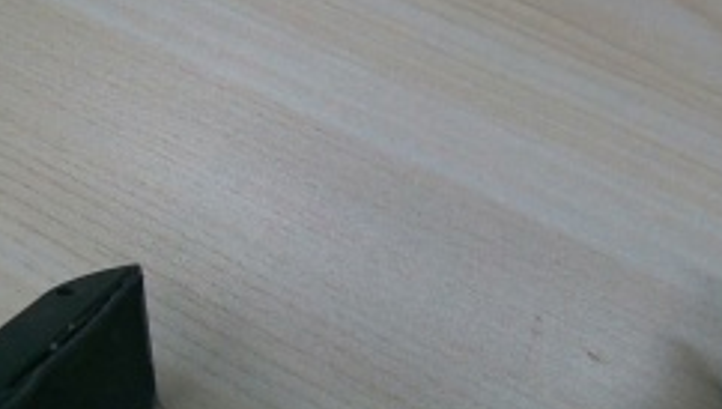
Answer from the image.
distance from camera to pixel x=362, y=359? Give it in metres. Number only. 0.103
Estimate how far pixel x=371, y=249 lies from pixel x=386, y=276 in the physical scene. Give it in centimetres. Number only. 0.6
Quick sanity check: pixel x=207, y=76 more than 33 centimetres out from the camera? No.
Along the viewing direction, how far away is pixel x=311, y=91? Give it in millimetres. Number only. 132
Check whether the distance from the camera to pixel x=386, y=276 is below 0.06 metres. No.
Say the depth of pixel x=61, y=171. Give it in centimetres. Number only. 12.3
